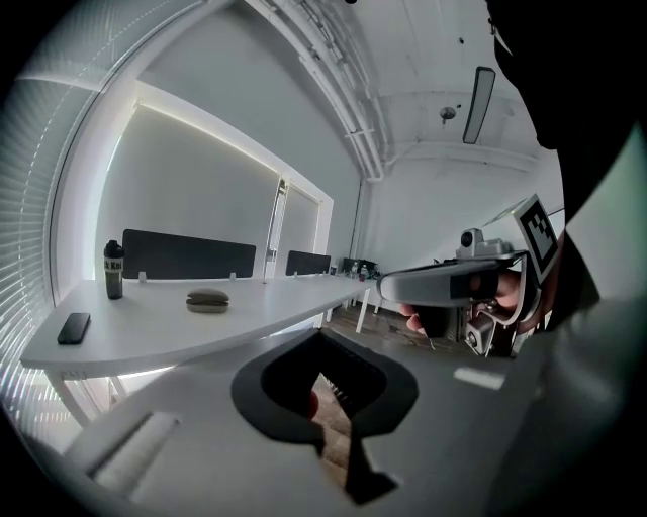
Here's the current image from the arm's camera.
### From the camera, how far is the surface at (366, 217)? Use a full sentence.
From the lens, the surface at (366, 217) is about 3.55 m away.

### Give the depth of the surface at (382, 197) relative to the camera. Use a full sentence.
The surface at (382, 197) lies at roughly 3.45 m from the camera.

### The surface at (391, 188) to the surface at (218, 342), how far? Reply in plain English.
Straight-line distance, the surface at (391, 188) to the surface at (218, 342): 4.10 m.

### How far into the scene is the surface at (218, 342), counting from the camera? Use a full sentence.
The depth at the surface at (218, 342) is 0.36 m.

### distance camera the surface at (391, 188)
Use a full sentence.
From the viewpoint of this photo, the surface at (391, 188) is 3.37 m away.

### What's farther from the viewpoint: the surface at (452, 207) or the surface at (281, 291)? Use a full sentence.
Depth comparison of the surface at (452, 207) and the surface at (281, 291): the farther is the surface at (452, 207).

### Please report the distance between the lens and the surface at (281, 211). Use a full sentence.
The camera sees the surface at (281, 211) at a depth of 1.60 m.

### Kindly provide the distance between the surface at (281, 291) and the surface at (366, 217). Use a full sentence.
The Euclidean distance from the surface at (281, 291) to the surface at (366, 217) measures 3.13 m.

